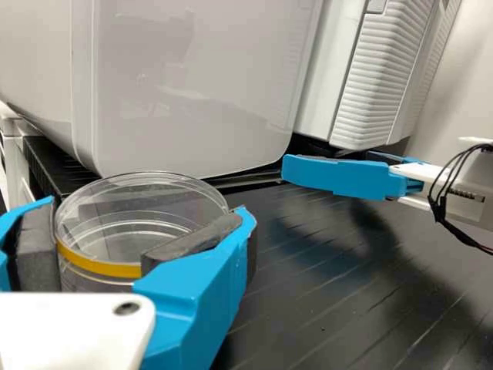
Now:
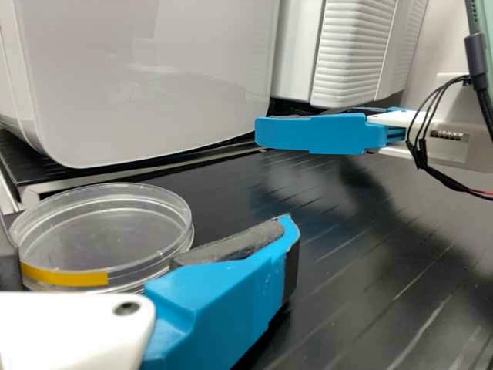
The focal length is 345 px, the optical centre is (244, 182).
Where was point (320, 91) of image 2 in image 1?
[340, 133]
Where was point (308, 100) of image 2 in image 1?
[327, 139]
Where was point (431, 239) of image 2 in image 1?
[443, 289]
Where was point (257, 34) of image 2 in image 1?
[288, 75]
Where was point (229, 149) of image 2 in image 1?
[250, 178]
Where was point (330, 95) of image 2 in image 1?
[349, 138]
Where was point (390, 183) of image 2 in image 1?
[401, 229]
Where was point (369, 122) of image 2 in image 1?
[392, 173]
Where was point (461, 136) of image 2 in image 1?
[474, 195]
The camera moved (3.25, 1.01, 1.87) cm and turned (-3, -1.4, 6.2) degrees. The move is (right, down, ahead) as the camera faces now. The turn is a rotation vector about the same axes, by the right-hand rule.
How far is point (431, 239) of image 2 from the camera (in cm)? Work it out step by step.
Match in image 1: (443, 289)
Lens distortion: small
Without the rotation = (443, 289) rotated by (3, 1.4, -6.2) degrees = (461, 249)
Shift in x = 461 − 431 = 30 px
Pixels from centre = 461 − 244 = 217 px
Depth = (focal length × move right − pixels from centre × move ahead) ÷ shift = (345 × 3.25 − 217 × 1.87) ÷ 30 = (1121.25 − 405.79) ÷ 30 = 715.46 ÷ 30 = 23.8 cm
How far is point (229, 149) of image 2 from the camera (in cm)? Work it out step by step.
Match in image 1: (250, 178)
Lens distortion: small
Without the rotation = (250, 178) rotated by (3, 1.4, -6.2) degrees = (257, 159)
Shift in x = 257 − 229 = 28 px
Pixels from centre = 257 − 244 = 13 px
Depth = (focal length × move right − pixels from centre × move ahead) ÷ shift = (345 × 3.25 − 13 × 1.87) ÷ 28 = (1121.25 − 24.31) ÷ 28 = 1096.94 ÷ 28 = 39.2 cm
